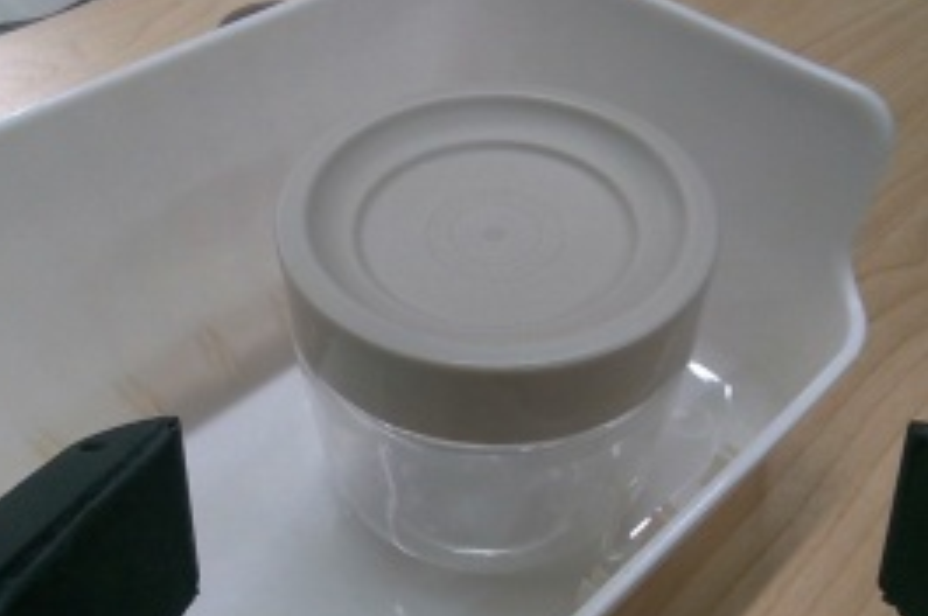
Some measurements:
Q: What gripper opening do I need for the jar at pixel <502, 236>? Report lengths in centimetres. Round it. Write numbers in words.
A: seven centimetres
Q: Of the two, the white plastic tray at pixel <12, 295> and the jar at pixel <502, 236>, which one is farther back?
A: the white plastic tray
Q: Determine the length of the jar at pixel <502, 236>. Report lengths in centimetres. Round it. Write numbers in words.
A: eleven centimetres
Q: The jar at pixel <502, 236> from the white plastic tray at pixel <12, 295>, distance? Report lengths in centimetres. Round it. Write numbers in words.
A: eleven centimetres
